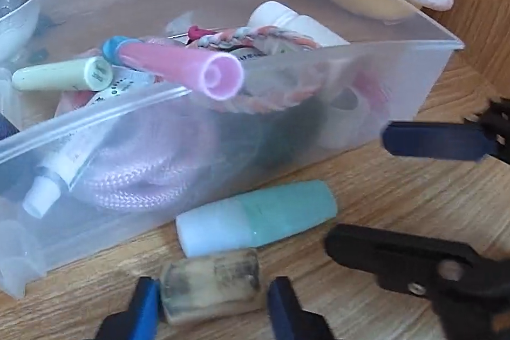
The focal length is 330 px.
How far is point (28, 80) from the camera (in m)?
0.166
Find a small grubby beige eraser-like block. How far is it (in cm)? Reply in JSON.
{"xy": [222, 284], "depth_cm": 12.1}
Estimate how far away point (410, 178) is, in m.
0.170
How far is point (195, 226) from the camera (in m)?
0.131
